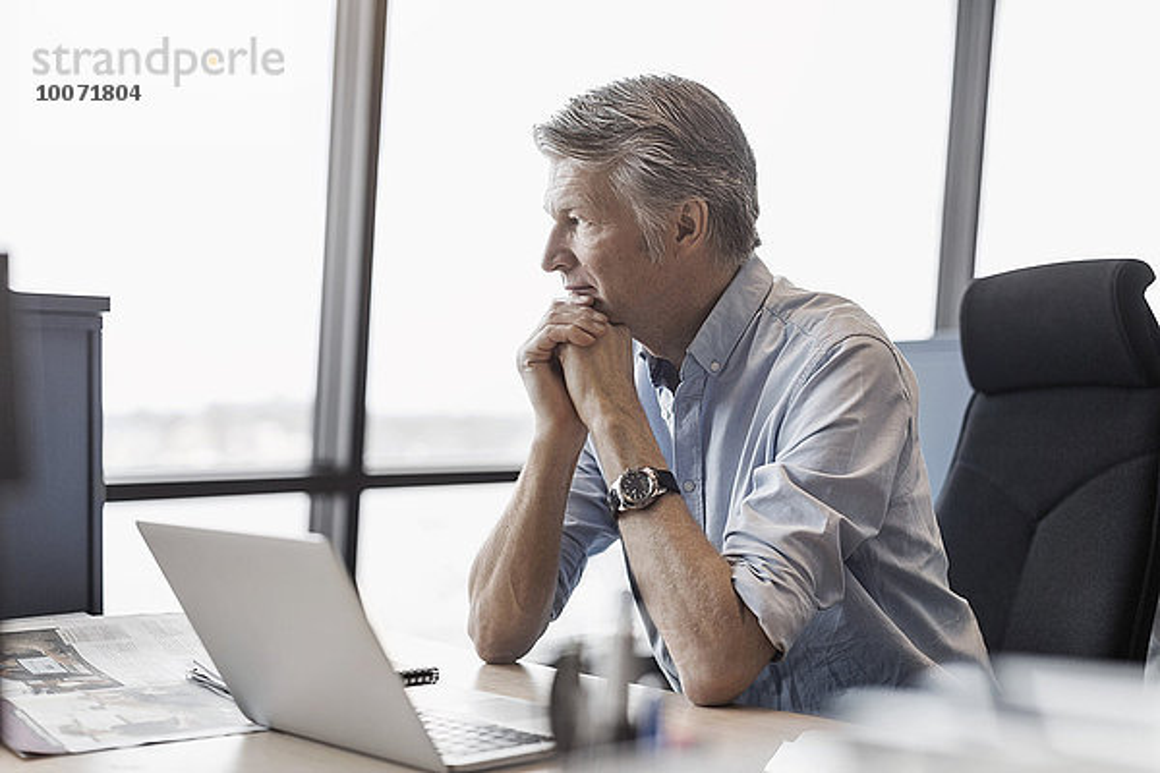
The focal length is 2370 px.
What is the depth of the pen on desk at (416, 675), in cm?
191.5
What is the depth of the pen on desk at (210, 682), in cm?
186.7
